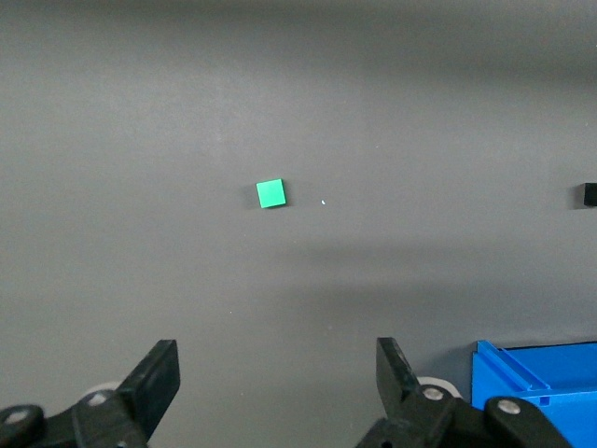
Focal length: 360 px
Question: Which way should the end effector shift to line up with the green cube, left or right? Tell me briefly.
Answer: The green cube is positioned to the gripper's left.

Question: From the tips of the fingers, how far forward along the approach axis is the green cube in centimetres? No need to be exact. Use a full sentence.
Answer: Only counting the approach direction, the green cube is forward of the fingertip plane by 37 cm.

